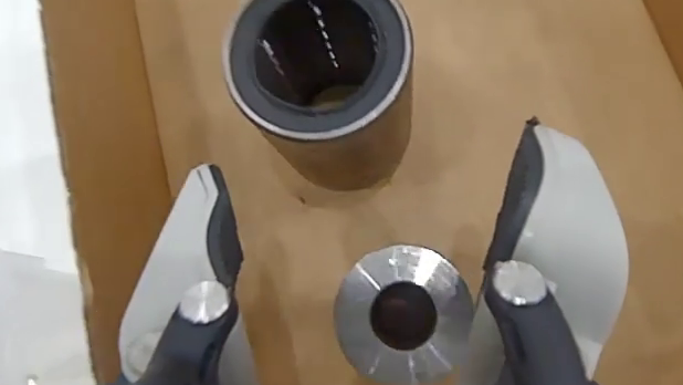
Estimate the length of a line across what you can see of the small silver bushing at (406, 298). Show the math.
True size ~ 3.7 cm
Edge pixels: (388, 384), (417, 246)
Size in the image = sqrt((417 - 388)**2 + (384 - 246)**2) = 141 px
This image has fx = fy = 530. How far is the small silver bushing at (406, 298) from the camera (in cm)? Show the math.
Depth = focal length * true size / size in the image = 530 * 3.7 / 141 = 13.9 cm
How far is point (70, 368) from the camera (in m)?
0.20
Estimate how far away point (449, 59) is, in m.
0.21
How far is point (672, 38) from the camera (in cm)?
19.2
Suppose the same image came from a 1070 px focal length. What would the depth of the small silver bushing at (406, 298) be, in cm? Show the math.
Depth = focal length * true size / size in the image = 1070 * 3.7 / 141 = 28.1 cm
